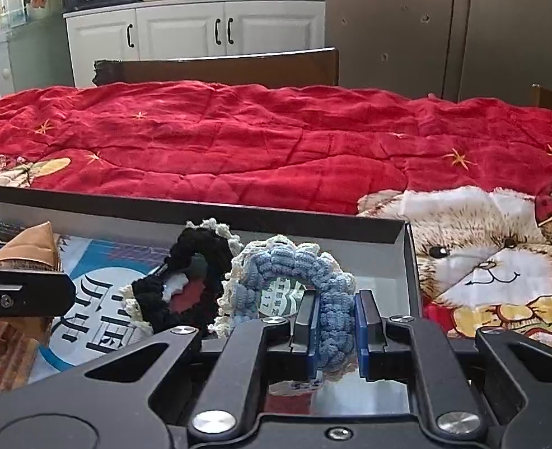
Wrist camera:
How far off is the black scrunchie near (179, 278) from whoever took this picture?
Estimated at 220 mm.
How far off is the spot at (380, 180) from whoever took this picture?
Estimated at 324 mm.
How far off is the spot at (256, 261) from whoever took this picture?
Estimated at 152 mm.
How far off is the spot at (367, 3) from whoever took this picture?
Estimated at 1117 mm.
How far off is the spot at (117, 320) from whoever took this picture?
Estimated at 210 mm.
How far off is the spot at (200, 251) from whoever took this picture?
Estimated at 214 mm.
